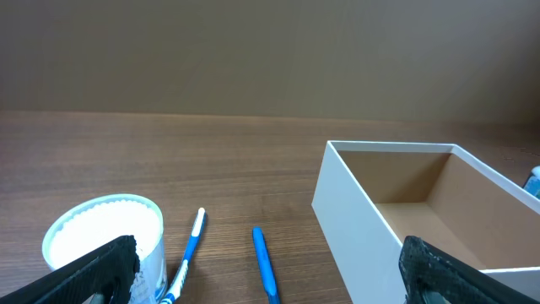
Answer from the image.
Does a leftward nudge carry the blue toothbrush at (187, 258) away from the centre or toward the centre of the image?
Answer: Away from the centre.
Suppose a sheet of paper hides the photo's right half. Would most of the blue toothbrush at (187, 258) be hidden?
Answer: No.
